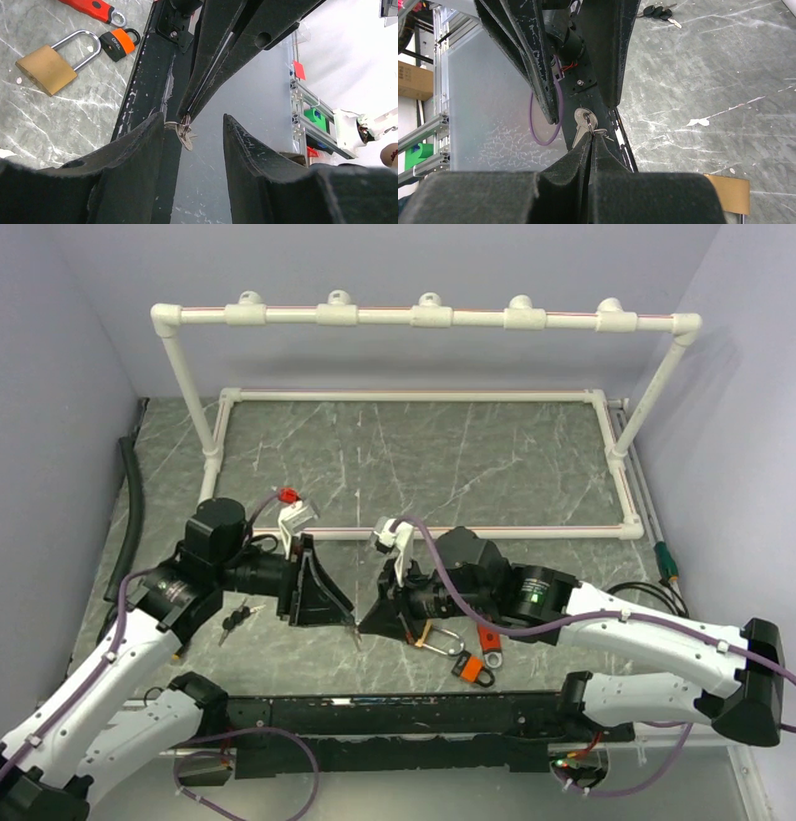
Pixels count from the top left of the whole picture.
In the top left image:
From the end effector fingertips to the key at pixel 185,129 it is 21 millimeters.
